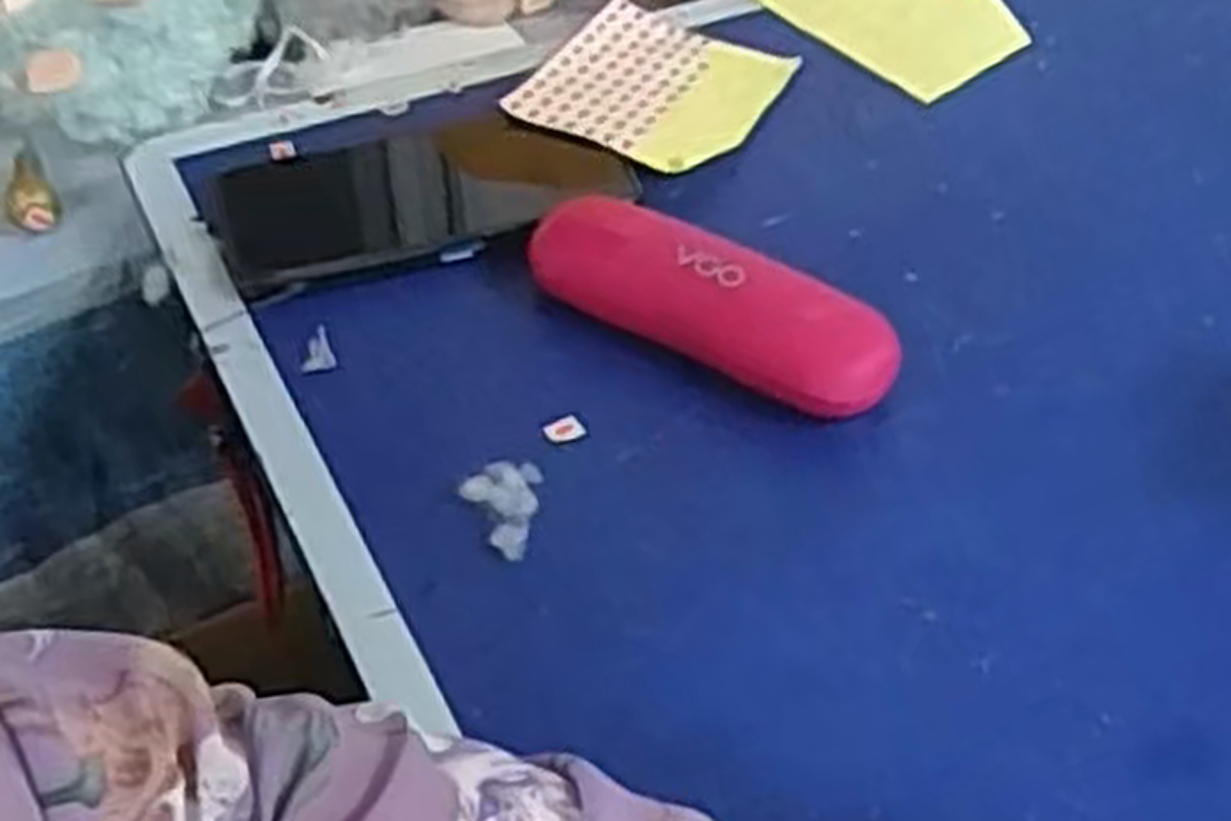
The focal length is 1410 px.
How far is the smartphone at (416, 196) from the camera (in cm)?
59.5
